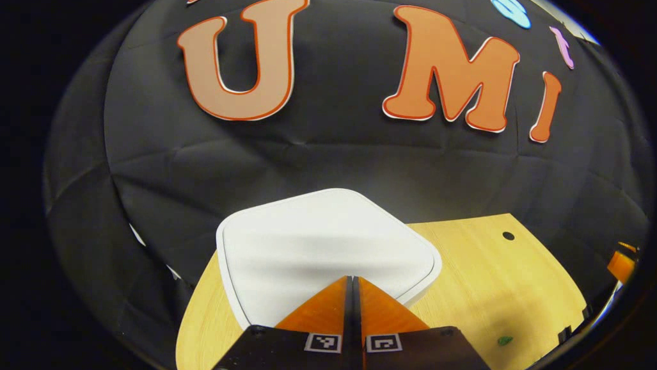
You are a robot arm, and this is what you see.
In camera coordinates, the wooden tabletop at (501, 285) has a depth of 35.2 centimeters.
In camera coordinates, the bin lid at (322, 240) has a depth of 23.1 centimeters.
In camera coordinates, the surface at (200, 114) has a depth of 39.6 centimeters.
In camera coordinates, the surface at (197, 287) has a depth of 41.1 centimeters.
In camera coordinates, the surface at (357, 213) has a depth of 28.3 centimeters.
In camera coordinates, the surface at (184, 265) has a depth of 62.5 centimeters.
